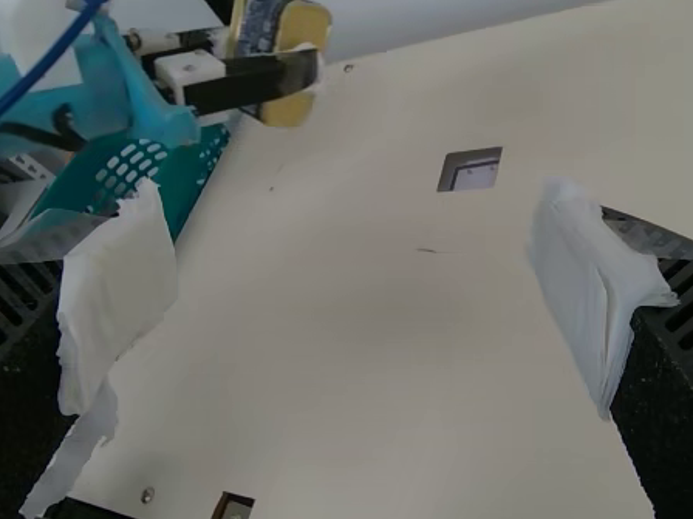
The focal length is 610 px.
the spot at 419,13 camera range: 773 millimetres
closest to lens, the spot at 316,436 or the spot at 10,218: The spot at 316,436
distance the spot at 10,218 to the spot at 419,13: 987 millimetres
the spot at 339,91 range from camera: 790 millimetres
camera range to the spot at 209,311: 684 millimetres
